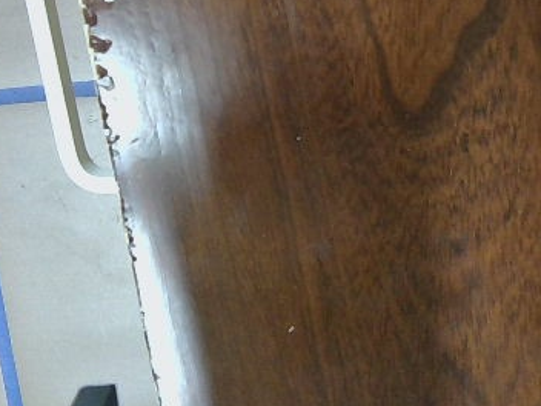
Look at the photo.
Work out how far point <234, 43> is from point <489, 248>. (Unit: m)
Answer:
0.106
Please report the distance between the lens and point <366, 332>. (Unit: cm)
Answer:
24.8
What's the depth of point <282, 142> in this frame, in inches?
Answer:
8.9
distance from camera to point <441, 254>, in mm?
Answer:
238
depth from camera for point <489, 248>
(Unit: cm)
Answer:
23.7
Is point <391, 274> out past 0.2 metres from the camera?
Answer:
Yes
